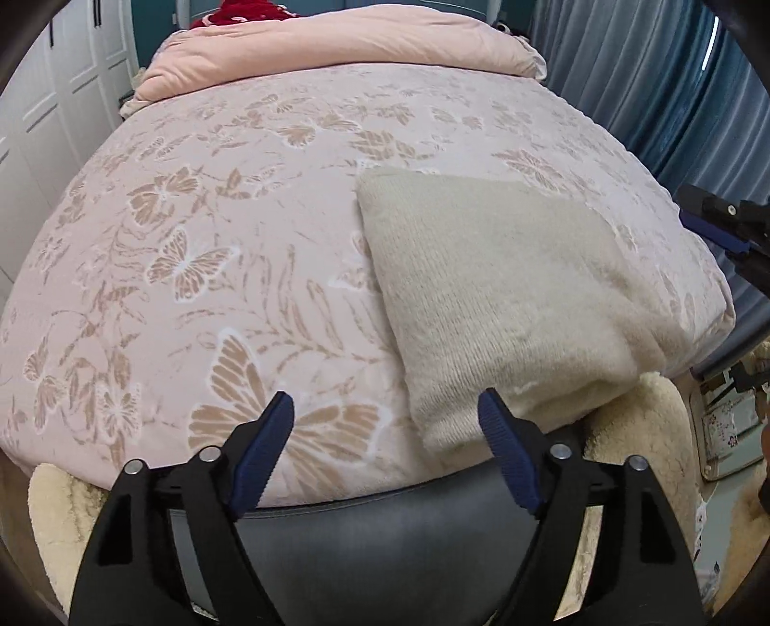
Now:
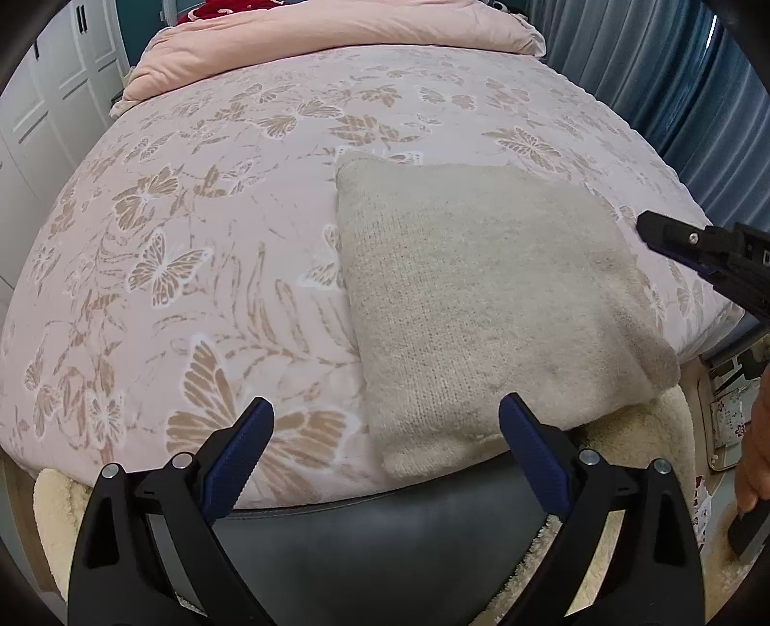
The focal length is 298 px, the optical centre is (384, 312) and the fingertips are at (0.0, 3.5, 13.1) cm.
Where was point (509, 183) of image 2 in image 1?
[524, 200]
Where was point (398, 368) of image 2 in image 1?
[434, 363]
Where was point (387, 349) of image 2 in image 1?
[422, 345]
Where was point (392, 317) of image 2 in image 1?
[425, 315]
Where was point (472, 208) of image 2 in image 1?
[494, 221]
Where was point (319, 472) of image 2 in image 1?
[352, 465]
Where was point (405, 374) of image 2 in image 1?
[441, 369]
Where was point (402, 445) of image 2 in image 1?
[443, 433]
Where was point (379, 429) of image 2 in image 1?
[419, 419]
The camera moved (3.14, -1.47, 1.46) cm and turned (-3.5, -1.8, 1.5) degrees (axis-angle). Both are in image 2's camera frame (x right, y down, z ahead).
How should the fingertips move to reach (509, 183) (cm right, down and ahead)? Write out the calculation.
Same point in image 1: (524, 200)
Lens distortion: too large to triangulate
Estimated depth ≈ 21.7 cm
Right of the camera ≈ 10.6 cm
Down from the camera ≈ -10.9 cm
Offset = (right, down, depth) − fingertips = (10.6, -10.9, 21.7) − (0.0, 3.5, 13.1) = (10.6, -14.4, 8.6) cm
If I closed now, would that point be between the fingertips? no
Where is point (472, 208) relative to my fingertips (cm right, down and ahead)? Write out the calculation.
Same point in image 1: (494, 221)
Lens distortion: too large to triangulate
Estimated depth ≈ 19.8 cm
Right of the camera ≈ 6.3 cm
Down from the camera ≈ -7.5 cm
Offset = (right, down, depth) − fingertips = (6.3, -7.5, 19.8) − (0.0, 3.5, 13.1) = (6.3, -11.0, 6.7) cm
If I closed now, would that point be between the fingertips? no
